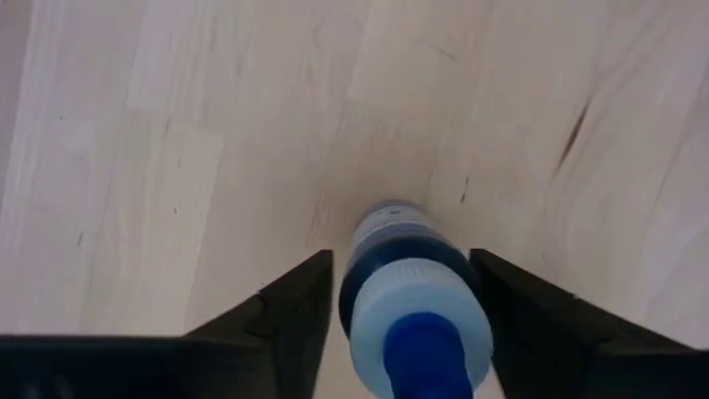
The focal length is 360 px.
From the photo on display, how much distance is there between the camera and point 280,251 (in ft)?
0.535

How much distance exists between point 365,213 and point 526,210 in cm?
7.1

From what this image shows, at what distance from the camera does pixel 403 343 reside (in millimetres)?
63

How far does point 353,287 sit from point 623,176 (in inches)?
5.64

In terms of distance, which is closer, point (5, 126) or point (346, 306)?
point (346, 306)

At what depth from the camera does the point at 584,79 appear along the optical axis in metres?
0.154

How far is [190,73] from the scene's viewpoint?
156 millimetres

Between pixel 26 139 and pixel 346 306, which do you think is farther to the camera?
pixel 26 139

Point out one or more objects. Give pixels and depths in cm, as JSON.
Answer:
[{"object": "blue bottle", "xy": [409, 300], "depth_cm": 6.8}]

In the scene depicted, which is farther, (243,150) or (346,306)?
(243,150)

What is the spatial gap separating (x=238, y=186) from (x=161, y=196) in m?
0.035

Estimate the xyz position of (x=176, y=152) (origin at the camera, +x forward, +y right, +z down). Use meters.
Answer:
(0.160, -0.078, -0.020)

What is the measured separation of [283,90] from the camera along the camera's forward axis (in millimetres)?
156

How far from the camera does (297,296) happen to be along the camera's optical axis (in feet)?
0.243

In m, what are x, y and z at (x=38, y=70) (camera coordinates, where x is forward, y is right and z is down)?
(0.157, -0.137, -0.056)

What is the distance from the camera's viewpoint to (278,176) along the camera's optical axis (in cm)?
16.0

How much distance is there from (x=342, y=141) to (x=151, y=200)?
3.51 inches

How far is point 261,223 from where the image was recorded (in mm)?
162
